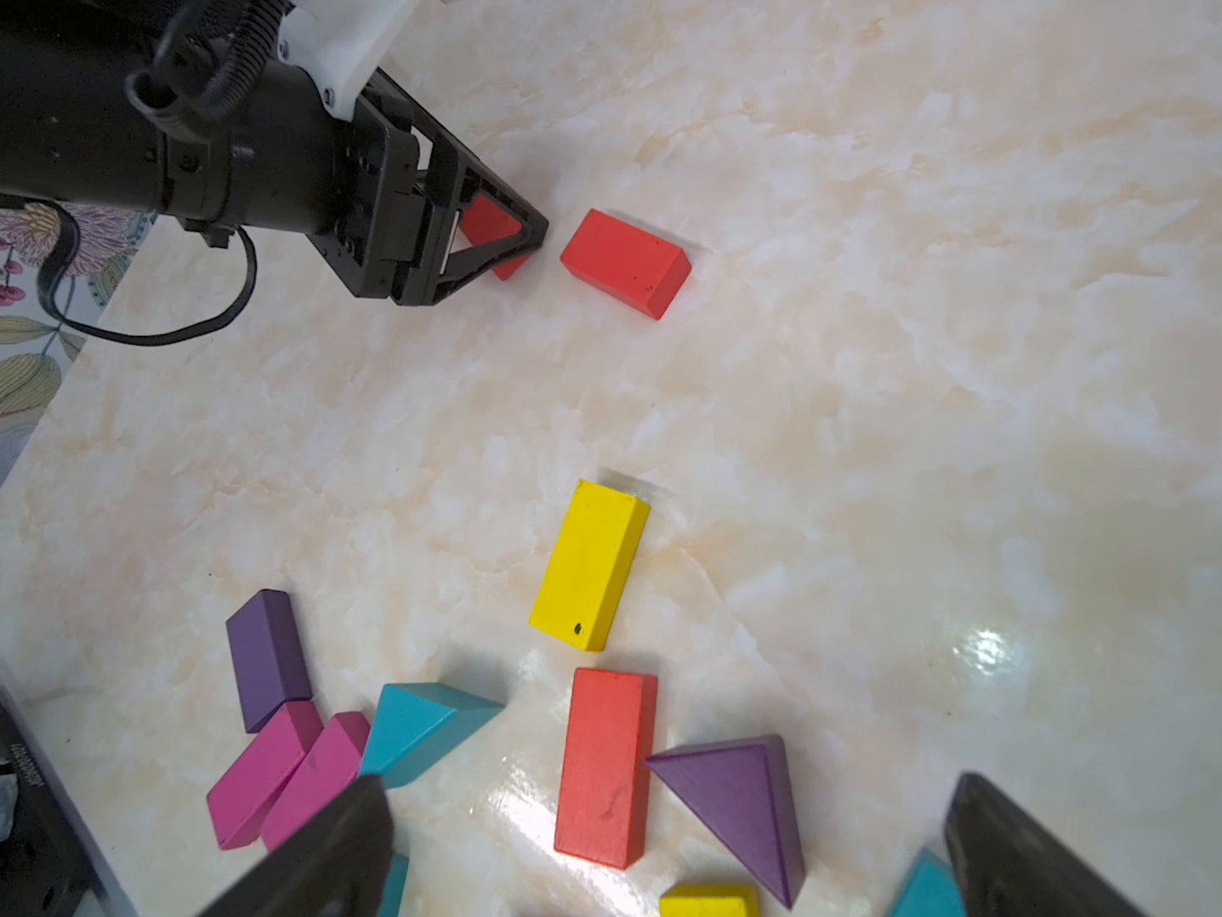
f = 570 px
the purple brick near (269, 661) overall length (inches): 2.3
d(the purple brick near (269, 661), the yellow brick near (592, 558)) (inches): 7.2
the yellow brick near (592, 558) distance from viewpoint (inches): 9.1
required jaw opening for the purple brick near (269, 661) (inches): 1.4
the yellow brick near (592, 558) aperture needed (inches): 1.3
